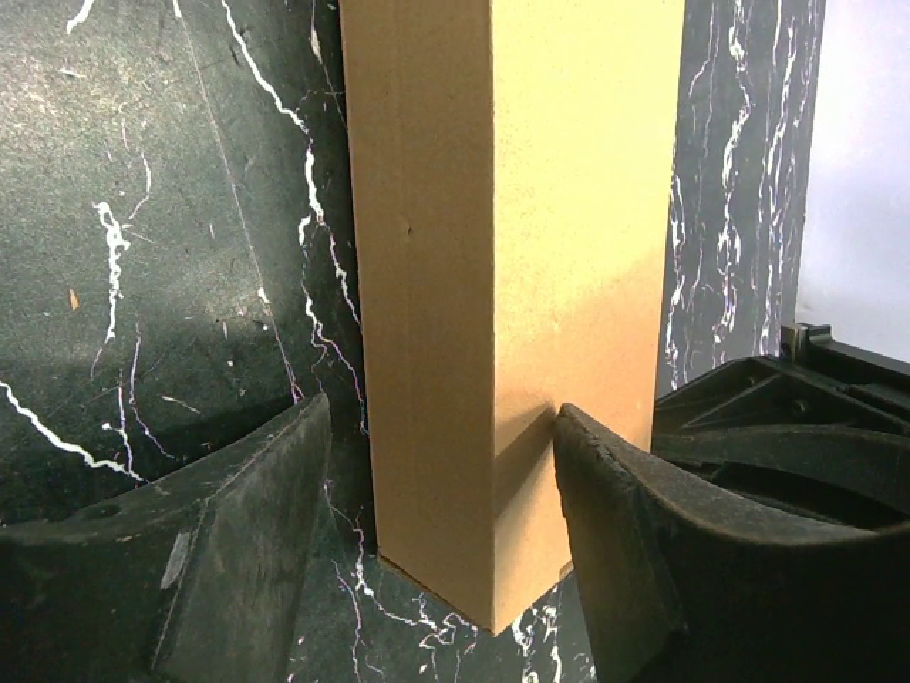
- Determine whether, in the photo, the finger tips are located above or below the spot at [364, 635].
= above
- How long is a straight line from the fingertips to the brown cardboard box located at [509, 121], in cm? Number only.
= 7.5
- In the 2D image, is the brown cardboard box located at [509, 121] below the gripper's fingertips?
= no
